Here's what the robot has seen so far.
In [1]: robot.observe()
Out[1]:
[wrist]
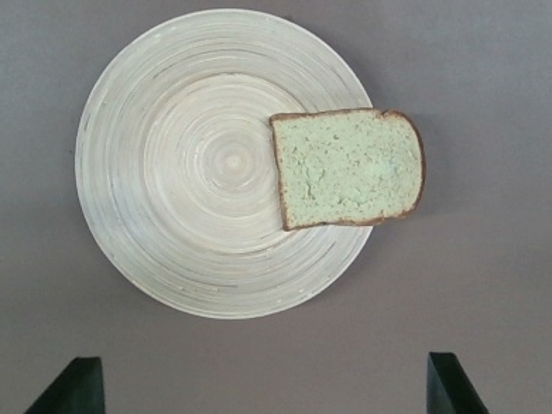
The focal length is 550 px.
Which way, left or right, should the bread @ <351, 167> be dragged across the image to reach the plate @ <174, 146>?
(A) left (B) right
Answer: (A) left
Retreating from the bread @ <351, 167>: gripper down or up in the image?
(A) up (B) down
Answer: (B) down
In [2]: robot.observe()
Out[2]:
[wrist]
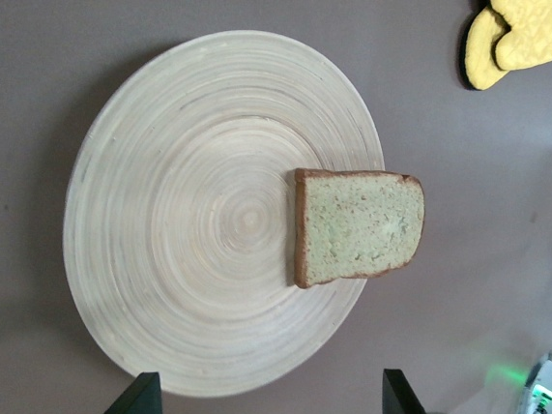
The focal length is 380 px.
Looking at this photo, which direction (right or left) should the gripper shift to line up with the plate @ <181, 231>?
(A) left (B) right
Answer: (A) left
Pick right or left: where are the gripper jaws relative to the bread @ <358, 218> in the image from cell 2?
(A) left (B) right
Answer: (A) left
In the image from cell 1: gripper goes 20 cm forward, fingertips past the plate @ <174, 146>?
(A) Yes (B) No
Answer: (B) No
